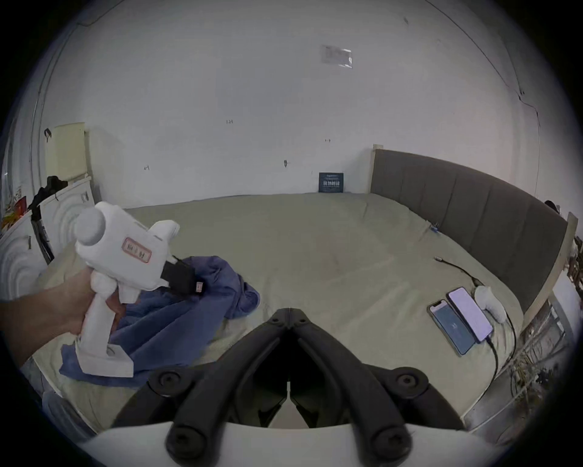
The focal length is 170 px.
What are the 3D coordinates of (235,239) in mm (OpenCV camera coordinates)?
(-178, 17, 527)

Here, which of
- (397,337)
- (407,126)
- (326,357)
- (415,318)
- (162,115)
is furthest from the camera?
(407,126)

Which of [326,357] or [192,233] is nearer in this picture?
[326,357]

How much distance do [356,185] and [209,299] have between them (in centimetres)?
116.8

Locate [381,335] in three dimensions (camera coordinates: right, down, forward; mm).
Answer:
(160, 181, 246)

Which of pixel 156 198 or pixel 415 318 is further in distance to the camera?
pixel 156 198

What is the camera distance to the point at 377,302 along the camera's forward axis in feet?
1.020

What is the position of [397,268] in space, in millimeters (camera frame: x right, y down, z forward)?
(278, 91, 391)

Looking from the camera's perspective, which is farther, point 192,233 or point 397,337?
point 192,233

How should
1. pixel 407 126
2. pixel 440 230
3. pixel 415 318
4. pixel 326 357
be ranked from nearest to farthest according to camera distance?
1. pixel 326 357
2. pixel 415 318
3. pixel 440 230
4. pixel 407 126

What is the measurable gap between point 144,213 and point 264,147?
86.1 centimetres

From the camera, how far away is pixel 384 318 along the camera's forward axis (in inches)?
10.87

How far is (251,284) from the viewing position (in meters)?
0.361

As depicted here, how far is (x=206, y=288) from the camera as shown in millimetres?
271

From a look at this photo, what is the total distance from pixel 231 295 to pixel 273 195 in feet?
2.696

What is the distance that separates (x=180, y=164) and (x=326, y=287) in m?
1.125

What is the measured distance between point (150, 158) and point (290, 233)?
1122mm

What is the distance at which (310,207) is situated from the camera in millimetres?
788

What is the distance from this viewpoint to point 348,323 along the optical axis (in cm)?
27.6

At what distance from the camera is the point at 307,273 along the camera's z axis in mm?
394

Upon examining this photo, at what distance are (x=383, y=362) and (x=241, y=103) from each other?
1237 millimetres

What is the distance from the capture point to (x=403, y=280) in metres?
0.356

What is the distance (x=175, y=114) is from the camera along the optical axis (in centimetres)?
75.1
